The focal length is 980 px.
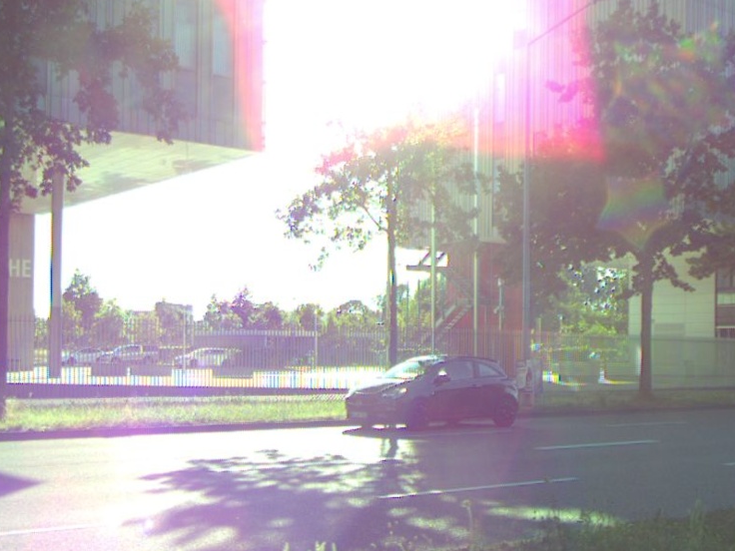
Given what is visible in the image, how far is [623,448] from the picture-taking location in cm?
1428

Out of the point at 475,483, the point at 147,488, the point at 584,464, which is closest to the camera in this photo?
the point at 147,488

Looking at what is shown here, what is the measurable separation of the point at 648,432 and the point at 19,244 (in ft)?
109

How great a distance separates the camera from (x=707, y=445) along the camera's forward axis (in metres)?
15.0

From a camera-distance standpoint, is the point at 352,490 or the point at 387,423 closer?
the point at 352,490

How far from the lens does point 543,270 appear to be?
28.6m

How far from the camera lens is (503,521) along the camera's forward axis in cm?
786

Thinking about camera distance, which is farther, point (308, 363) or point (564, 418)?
point (308, 363)

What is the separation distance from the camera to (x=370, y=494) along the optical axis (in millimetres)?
9270

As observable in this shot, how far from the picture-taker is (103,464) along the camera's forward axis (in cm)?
1129

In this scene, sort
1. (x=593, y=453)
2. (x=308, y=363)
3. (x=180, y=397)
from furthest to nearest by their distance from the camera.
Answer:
(x=308, y=363), (x=180, y=397), (x=593, y=453)

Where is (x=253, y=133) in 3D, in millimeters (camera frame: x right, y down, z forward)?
(-3549, -4173, 30137)

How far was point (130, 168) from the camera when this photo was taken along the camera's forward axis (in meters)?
33.8

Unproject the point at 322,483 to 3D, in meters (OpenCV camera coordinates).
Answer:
(-0.47, 2.03, 9.94)

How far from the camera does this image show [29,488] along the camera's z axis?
9.05m

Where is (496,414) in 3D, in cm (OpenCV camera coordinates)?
(274, 294, 2199)

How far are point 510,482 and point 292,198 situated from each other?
14.6m

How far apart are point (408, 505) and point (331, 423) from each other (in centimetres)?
1027

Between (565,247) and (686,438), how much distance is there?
13.2 meters

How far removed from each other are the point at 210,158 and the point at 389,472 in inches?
880

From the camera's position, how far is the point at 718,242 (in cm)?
3629

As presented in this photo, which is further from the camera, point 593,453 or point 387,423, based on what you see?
point 387,423

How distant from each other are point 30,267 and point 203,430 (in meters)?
29.8
